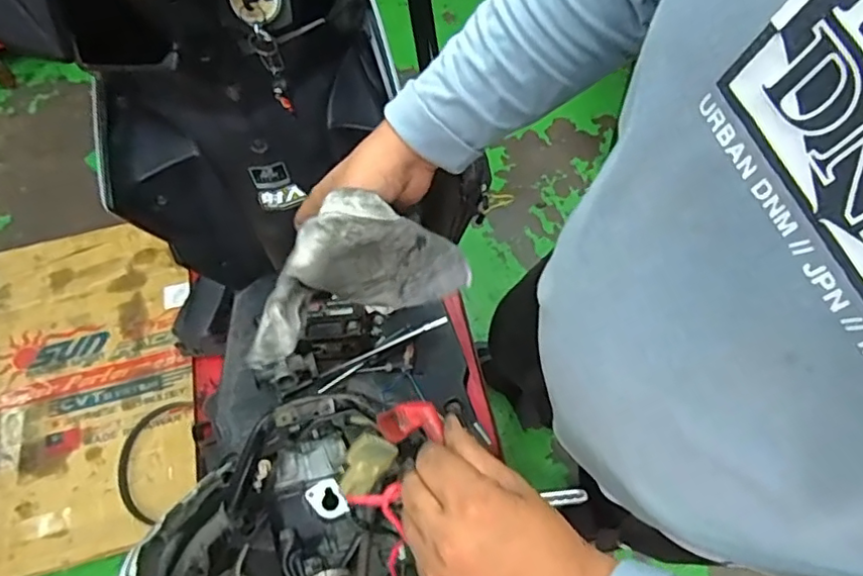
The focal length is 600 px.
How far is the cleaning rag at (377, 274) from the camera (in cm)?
54.4
